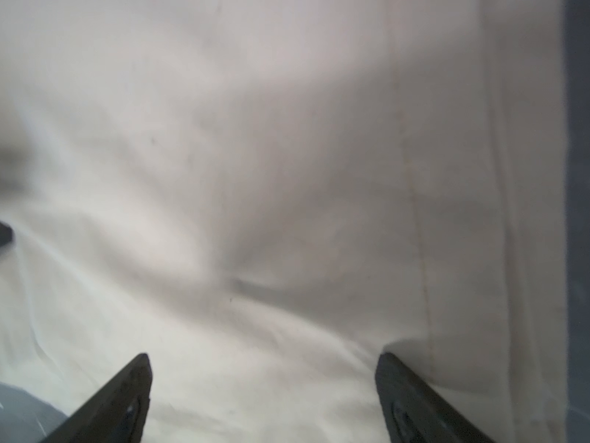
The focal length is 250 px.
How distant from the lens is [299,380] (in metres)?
0.114

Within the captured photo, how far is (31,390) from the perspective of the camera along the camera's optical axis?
0.638 ft

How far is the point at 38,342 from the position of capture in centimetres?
17.5

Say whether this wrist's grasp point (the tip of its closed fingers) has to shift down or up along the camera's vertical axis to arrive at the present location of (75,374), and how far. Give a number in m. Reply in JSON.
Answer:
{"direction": "down", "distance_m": 0.054}

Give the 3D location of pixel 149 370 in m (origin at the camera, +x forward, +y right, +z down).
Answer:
(0.087, -0.055, 0.052)

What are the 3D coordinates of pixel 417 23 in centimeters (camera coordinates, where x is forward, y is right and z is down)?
(7.7, 3.5, -5.4)

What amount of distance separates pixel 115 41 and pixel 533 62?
150 mm

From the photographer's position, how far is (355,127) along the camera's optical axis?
8.6 centimetres

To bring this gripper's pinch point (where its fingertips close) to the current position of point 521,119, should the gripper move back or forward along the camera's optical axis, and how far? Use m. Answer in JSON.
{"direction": "back", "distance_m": 0.018}

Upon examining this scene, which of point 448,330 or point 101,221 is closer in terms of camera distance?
point 448,330

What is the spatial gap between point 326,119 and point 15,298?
0.868 ft

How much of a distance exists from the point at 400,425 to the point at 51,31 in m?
0.226

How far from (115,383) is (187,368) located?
0.243ft

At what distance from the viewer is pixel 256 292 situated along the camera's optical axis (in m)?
0.113

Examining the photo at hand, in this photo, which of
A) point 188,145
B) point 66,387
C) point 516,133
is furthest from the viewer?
point 66,387

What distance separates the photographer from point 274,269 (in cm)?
10.8

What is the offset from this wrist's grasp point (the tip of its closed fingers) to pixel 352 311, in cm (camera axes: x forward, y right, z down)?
(0.7, 3.3, -1.8)

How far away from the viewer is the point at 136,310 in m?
0.132

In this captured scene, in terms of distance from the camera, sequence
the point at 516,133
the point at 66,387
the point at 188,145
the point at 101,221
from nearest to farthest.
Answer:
the point at 516,133 < the point at 188,145 < the point at 101,221 < the point at 66,387

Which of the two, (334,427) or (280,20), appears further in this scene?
(334,427)

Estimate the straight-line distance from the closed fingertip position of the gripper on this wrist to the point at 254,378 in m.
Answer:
0.039

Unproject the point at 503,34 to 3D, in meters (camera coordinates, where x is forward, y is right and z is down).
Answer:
(0.073, 0.055, -0.047)

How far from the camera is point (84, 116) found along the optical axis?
4.61 inches

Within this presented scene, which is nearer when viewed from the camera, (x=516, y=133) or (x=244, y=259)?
(x=516, y=133)

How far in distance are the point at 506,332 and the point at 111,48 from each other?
184mm

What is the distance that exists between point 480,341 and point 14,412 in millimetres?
455

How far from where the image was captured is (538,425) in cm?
8.6
